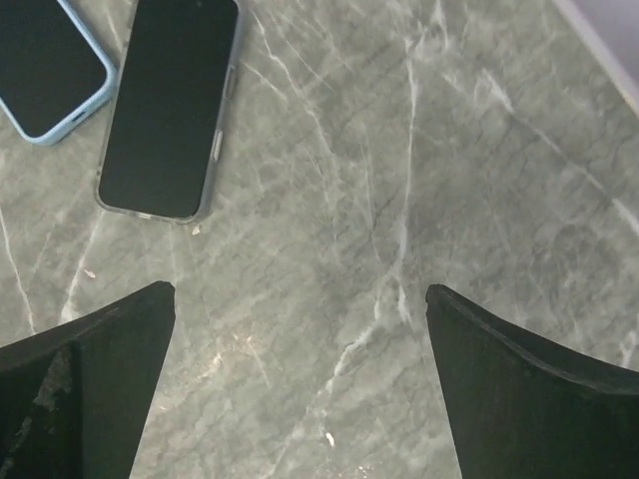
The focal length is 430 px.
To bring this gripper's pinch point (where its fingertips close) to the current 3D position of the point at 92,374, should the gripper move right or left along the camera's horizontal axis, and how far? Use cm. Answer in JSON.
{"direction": "left", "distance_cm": 4.3}

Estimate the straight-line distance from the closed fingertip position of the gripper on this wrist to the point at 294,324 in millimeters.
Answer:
125

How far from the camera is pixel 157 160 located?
0.27m

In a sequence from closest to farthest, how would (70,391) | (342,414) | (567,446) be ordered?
(567,446), (70,391), (342,414)

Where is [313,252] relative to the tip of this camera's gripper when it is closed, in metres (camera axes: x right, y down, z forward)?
(0.003, -0.010, 0.121)

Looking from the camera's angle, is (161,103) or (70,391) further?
(161,103)

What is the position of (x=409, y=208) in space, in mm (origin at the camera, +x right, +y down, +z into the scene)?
(55, -19, 267)

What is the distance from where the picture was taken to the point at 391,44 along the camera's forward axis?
0.899 feet

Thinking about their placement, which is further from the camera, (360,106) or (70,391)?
(360,106)

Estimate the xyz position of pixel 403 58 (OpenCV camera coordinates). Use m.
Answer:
(0.053, -0.115, 0.273)

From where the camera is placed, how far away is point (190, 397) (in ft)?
0.89

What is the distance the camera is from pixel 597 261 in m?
0.26

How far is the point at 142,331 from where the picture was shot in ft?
0.40

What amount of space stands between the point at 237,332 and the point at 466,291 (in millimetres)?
143

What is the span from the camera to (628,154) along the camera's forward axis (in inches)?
10.18

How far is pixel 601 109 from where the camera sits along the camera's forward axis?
26.2 centimetres

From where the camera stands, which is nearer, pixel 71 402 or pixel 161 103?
pixel 71 402

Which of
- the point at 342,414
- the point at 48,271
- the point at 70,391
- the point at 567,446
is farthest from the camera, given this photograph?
the point at 48,271

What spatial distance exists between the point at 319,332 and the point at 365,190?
93 millimetres

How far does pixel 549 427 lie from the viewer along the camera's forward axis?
0.07 metres

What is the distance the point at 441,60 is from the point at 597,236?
142 mm

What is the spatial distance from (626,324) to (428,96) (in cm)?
17.9

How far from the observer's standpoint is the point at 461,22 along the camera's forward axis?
271mm

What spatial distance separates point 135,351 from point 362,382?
17.4cm

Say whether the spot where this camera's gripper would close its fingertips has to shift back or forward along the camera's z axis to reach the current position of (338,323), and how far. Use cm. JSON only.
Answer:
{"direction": "forward", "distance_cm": 11.7}

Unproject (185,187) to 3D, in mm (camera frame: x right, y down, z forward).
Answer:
(-85, -33, 271)

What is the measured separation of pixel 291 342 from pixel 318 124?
0.454 feet
